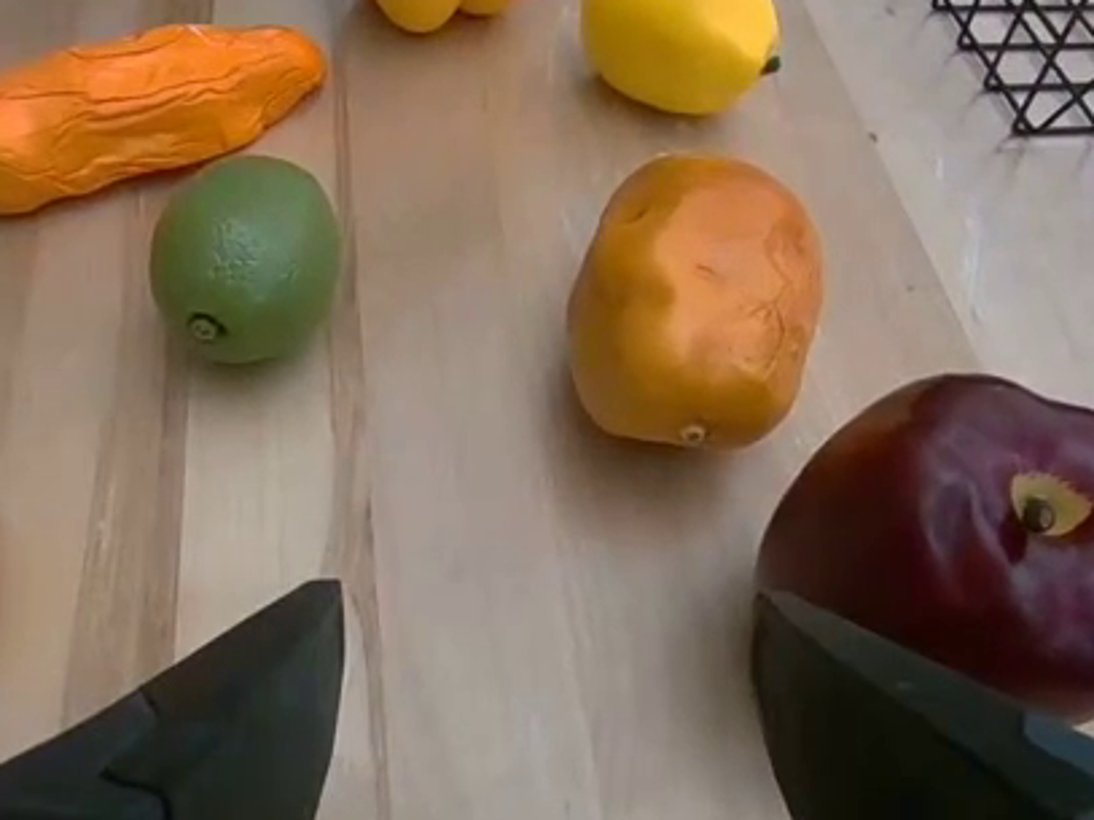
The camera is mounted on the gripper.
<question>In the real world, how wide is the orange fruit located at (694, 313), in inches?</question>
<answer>2.2 inches</answer>
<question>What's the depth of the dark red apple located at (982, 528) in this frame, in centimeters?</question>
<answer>14.7 centimeters</answer>
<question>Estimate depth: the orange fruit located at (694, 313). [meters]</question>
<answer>0.197 meters</answer>
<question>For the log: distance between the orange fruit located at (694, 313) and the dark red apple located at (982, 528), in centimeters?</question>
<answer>7.7 centimeters</answer>
